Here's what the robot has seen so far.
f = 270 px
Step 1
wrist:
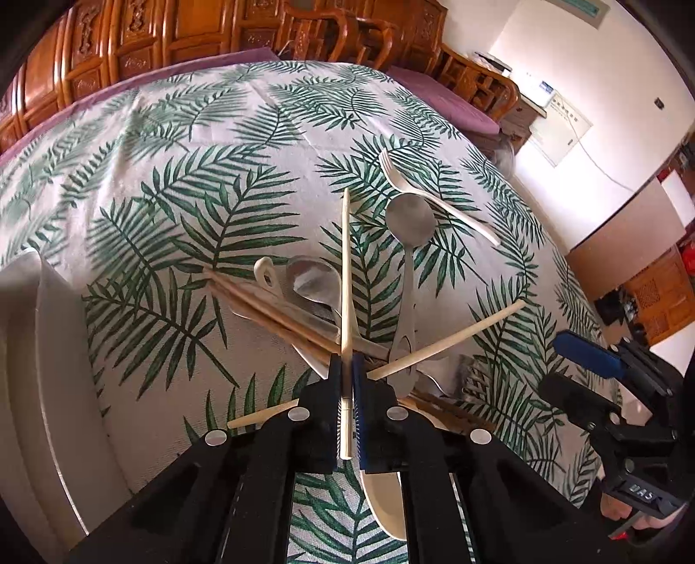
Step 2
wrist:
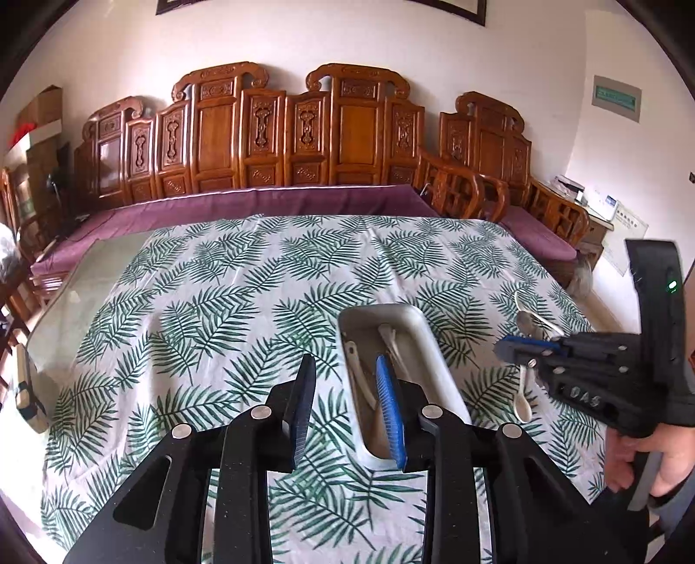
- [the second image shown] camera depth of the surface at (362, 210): 39.3 inches
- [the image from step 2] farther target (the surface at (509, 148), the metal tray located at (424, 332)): the surface at (509, 148)
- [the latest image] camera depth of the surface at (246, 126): 40.7 inches
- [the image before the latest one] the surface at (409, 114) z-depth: 13.5 inches
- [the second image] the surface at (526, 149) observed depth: 48.8 inches
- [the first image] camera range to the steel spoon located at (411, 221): 8.0 inches
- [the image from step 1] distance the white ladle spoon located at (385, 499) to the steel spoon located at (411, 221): 7.5 inches
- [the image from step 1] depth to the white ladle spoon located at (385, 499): 4.1 inches
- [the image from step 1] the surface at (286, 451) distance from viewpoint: 2.5 inches
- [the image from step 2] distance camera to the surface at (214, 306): 16.3 inches
